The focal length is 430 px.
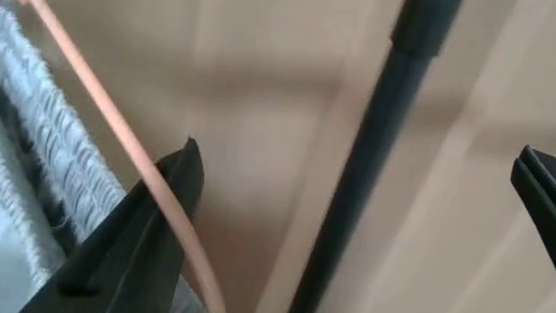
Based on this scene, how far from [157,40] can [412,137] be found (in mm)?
294

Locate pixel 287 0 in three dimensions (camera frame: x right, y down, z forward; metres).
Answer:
(0.010, -0.136, 0.384)

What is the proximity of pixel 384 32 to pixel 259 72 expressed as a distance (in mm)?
129

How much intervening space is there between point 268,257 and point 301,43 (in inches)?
12.69

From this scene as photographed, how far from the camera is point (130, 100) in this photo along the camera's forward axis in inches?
16.72

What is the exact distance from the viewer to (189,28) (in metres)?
0.388

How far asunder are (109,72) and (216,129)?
11.3 cm

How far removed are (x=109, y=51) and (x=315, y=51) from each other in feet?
0.598

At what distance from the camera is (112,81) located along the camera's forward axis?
41.1 cm

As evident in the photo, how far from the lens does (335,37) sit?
413 mm

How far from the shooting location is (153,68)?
406 millimetres

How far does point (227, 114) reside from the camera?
1.486 ft

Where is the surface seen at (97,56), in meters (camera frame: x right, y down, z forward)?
(-0.153, -0.085, 0.391)

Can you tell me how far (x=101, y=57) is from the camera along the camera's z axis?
393 mm

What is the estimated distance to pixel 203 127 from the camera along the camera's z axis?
18.09 inches

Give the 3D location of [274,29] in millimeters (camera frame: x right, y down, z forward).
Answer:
(-2, -115, 401)

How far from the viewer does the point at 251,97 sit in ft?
1.460

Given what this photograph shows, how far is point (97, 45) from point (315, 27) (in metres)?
0.189
